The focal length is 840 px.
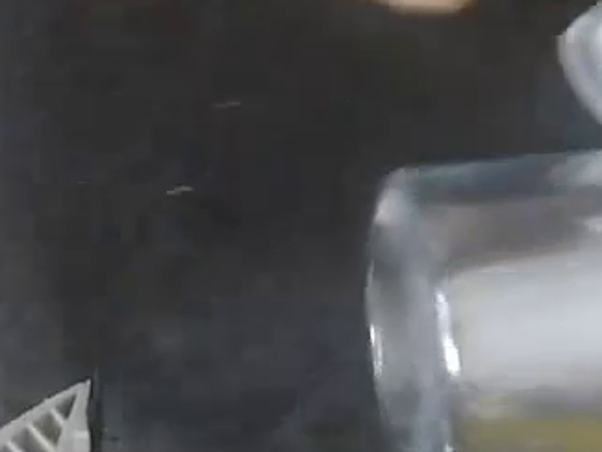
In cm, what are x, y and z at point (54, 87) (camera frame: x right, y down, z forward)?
(-3.7, -2.1, 12.4)

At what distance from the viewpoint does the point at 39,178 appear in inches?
4.99

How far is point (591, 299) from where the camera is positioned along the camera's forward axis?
117 mm

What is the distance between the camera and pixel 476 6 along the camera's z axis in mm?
125

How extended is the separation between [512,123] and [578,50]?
0.042ft

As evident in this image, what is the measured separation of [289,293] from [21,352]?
0.148ft

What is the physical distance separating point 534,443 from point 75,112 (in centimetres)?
8.2

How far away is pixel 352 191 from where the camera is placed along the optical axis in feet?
0.427

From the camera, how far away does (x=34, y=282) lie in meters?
0.131

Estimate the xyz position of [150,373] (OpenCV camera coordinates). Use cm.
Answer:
(-2.4, 2.4, 13.5)

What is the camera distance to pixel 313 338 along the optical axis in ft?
0.444

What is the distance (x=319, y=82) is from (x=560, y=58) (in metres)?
0.034

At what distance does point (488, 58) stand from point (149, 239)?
2.20 inches

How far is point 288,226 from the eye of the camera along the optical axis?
0.131 meters

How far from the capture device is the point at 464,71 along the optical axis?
0.416 feet

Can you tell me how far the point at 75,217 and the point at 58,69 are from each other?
0.073ft

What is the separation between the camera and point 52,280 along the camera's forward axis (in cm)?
13.1

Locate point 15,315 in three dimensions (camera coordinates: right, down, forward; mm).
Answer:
(-46, 14, 132)
